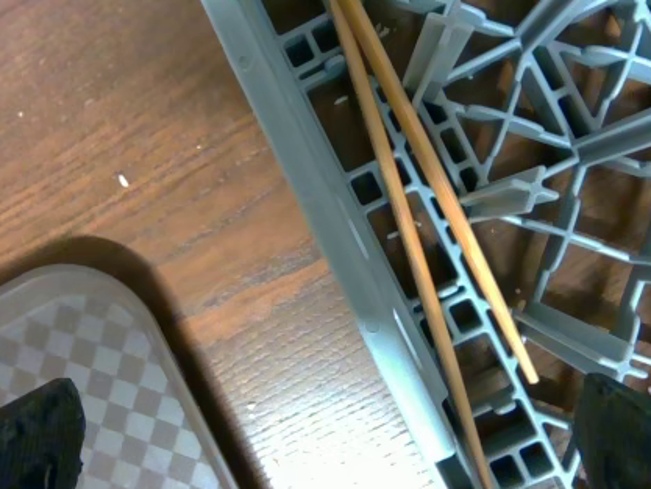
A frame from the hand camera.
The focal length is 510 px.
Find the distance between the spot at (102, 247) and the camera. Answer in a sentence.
The spot at (102, 247) is at a depth of 24.6 centimetres.
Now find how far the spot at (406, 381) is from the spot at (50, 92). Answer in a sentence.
A straight line from the spot at (50, 92) to the spot at (406, 381) would be 22.3 centimetres long.
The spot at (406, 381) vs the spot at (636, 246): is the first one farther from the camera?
no
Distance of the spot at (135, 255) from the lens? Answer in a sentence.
From the lens, the spot at (135, 255) is about 24.5 centimetres away.
